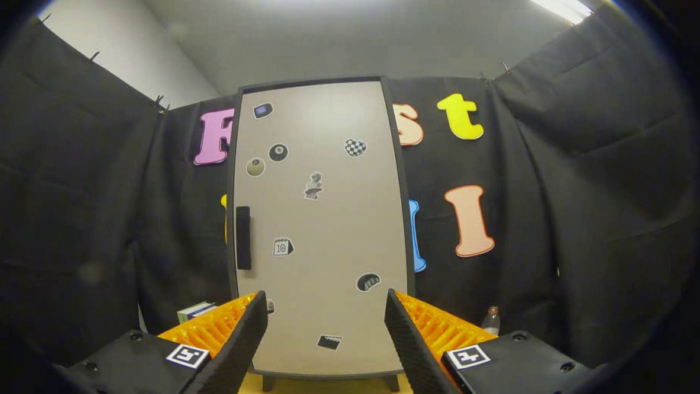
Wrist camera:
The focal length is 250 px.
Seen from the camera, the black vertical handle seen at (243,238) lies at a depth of 43cm.
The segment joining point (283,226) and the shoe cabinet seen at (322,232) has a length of 7cm.
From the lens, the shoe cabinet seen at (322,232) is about 45cm away.
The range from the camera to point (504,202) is 83cm.
